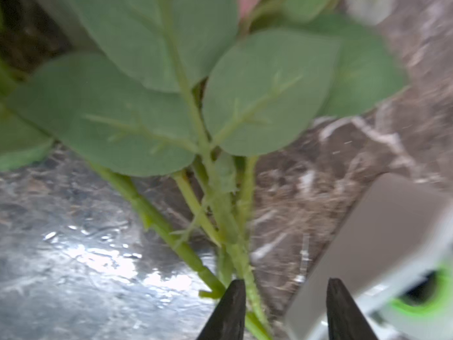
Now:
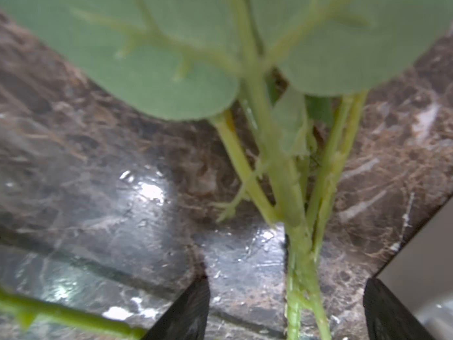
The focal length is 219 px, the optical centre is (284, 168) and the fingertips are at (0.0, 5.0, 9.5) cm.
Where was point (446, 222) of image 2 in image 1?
[338, 251]
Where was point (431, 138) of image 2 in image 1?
[312, 192]
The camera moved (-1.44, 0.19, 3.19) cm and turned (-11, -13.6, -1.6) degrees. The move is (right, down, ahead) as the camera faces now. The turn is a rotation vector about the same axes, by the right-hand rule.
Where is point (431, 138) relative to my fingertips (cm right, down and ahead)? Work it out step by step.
Same point in image 1: (312, 192)
Lens distortion: small
Corrected for the turn = (312, 192) rotated by (11, 13.6, 1.6) degrees = (367, 151)
Shift in x = 367 − 431 = -64 px
Pixels from centre = 367 − 284 = 83 px
Depth = (focal length × move right − pixels from centre × move ahead) / shift = (219 × (-1.44) − 83 × 3.19) / (-64) = (-315.36 − 264.77) / (-64) = -580.13 / (-64) = 9.1 cm
Right of the camera = (x − centre x) × depth / focal length = (431 − 284) × 9.1 / 219 = 6.1 cm
Down from the camera = (y − centre y) × depth / focal length = (138 − 168) × 9.1 / 219 = -1.2 cm
Offset = (right, down, depth) − fingertips = (6.1, -1.2, 9.1) − (0.0, 5.0, 9.5) = (6.1, -6.2, -0.4) cm
Would closing now pinch that exact spot? no
